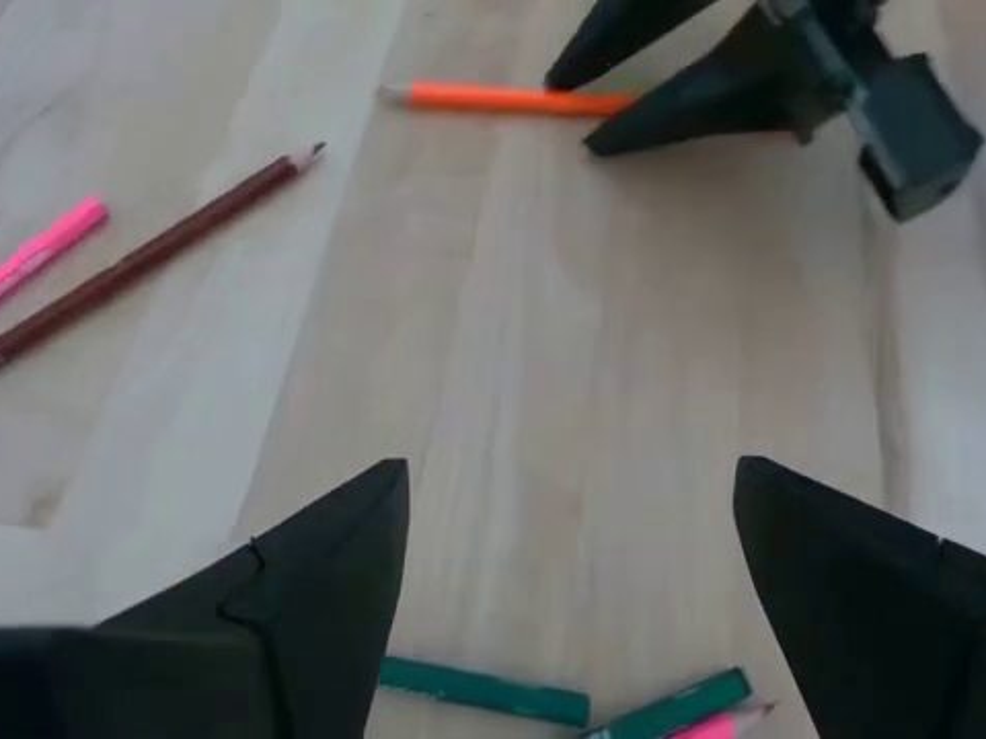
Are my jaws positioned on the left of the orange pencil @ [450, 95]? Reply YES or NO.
NO
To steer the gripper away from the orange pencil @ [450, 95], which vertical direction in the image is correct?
down
